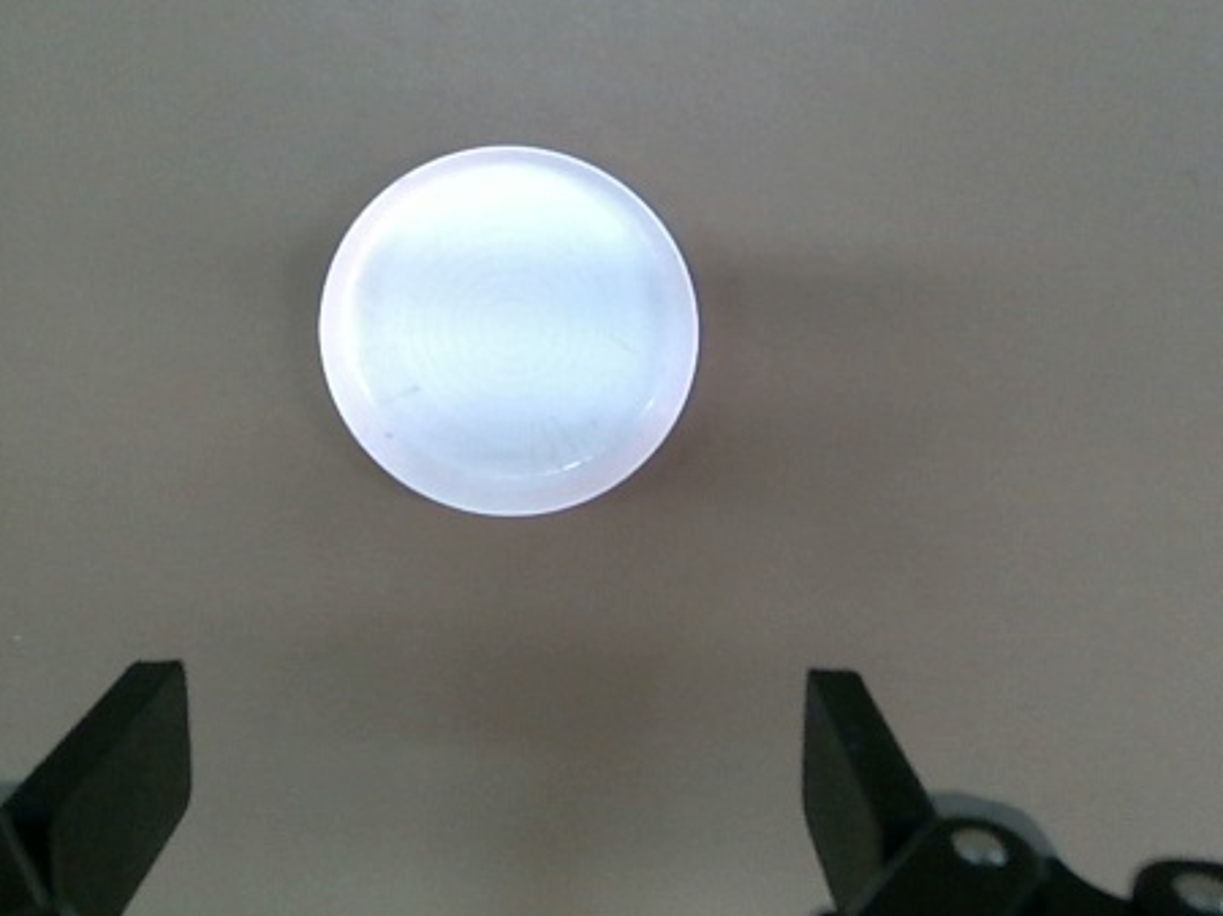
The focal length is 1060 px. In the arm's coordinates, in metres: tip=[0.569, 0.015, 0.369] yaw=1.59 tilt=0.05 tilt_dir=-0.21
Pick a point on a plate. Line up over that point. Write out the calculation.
Plate: at (509, 327)
Going straight down, the gripper lands at: (554, 308)
Gap right in the image ~ -0.023 m
Gap up in the image ~ -0.010 m
Image right, in the arm's axes = (cos(yaw), sin(yaw)) = (cos(1.59), sin(1.59)) = (-0.019, 1.000)
Image up, in the arm's axes = (-sin(yaw), cos(yaw)) = (-1.000, -0.019)
Move = gap right * image right + gap up * image up = -0.023 * (-0.019, 1.000) + (-0.010) * (-1.000, -0.019) = (0.010, -0.023) m
Target = tip + move = (0.569, 0.015) + (0.010, -0.023) = (0.579, -0.008) m
Length of the move = sqrt(0.010**2 + (-0.023)**2) = 0.025 m
Lined up before the move (within 0.02 m)? 0.025 >= 0.02, so no
